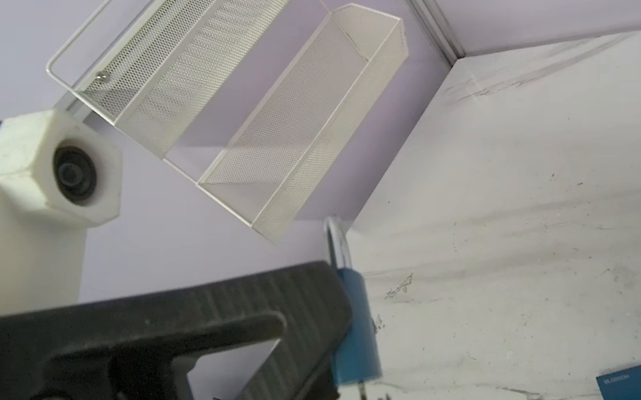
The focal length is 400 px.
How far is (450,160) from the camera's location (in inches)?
22.83

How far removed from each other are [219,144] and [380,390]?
0.375 meters

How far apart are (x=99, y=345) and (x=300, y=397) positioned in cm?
4.4

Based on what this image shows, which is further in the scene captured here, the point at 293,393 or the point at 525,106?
the point at 525,106

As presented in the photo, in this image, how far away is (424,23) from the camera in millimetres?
731

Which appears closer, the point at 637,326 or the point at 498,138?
the point at 637,326

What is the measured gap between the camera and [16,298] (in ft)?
0.428

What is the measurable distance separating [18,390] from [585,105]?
552 millimetres

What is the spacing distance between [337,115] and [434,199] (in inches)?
7.17

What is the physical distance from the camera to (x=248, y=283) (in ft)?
0.306

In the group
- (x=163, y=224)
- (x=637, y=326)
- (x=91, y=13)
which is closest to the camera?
(x=637, y=326)

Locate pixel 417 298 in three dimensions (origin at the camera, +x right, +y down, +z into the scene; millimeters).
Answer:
(121, 114, 477)

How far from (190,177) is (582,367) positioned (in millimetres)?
497

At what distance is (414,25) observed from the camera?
0.722m

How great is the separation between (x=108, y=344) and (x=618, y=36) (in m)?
0.625

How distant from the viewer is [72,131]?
14.2 cm

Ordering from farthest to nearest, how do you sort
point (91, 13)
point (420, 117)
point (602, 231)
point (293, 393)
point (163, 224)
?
1. point (420, 117)
2. point (163, 224)
3. point (91, 13)
4. point (602, 231)
5. point (293, 393)

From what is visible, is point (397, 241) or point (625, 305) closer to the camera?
point (625, 305)

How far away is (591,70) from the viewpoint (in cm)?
47.5

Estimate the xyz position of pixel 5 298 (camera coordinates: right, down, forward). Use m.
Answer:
(-0.090, 0.027, 0.127)

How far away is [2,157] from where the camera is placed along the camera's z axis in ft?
0.430

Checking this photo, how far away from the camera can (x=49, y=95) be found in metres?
0.500

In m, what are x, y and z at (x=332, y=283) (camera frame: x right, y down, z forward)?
(0.003, 0.018, 0.092)
